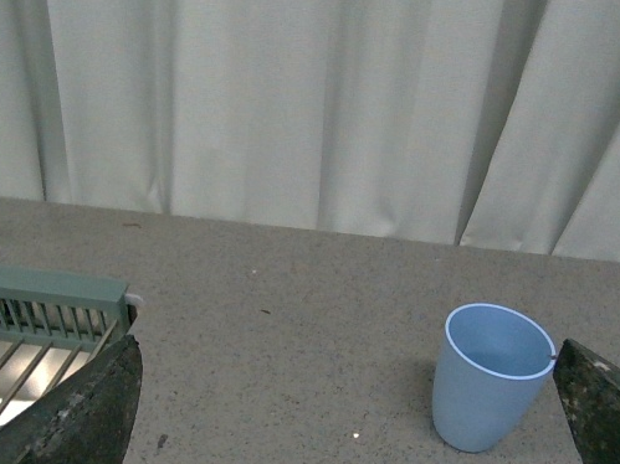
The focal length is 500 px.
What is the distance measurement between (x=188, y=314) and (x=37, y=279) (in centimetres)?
17.2

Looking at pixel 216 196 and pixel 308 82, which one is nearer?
pixel 308 82

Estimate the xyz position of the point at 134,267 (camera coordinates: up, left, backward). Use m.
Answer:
(-0.042, 0.208, -0.582)

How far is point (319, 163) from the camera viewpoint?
632 mm

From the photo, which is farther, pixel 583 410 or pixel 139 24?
pixel 139 24

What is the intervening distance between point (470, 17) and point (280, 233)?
334 mm

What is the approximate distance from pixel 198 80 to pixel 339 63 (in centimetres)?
16.8

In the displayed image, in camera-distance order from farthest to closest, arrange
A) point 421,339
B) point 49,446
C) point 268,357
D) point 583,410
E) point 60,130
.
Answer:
point 60,130 → point 421,339 → point 268,357 → point 583,410 → point 49,446

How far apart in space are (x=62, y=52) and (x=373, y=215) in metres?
0.427

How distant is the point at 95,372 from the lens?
8.2cm

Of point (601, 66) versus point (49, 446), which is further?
point (601, 66)

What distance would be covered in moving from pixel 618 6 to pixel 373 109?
26.6 cm

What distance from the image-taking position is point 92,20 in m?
0.570

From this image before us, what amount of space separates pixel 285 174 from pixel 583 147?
1.194 ft

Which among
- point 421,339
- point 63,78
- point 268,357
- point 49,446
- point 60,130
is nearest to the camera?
point 49,446

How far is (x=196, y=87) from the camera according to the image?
0.602 m

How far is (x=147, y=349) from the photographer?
0.466 m

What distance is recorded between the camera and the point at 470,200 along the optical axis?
25.44 inches

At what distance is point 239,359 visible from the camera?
46.4cm

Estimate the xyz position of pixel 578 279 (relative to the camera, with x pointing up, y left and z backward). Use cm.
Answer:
(-6.0, -33.7, -62.5)

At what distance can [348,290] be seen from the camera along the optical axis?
567 mm

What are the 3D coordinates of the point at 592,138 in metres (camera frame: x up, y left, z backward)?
(0.111, -0.335, -0.600)

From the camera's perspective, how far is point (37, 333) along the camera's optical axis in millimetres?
534
